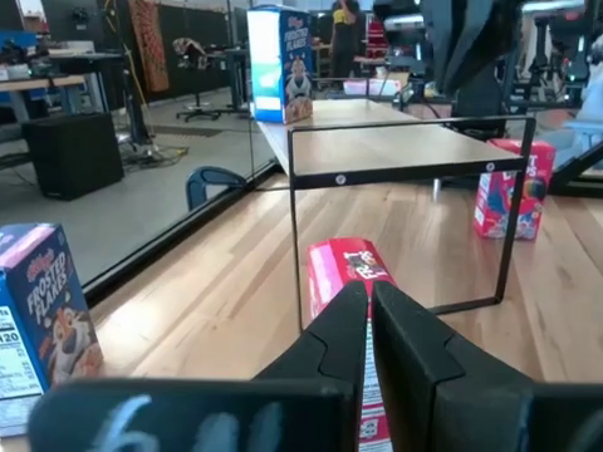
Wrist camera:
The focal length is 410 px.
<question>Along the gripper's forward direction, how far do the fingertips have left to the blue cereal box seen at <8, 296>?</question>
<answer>10.0 centimeters or so.</answer>
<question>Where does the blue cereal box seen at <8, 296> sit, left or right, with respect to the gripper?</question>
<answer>Pretty sure it's left.</answer>
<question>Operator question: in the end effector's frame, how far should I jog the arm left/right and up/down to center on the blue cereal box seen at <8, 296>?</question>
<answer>It's 19.3 centimeters left and 5.6 centimeters down.</answer>
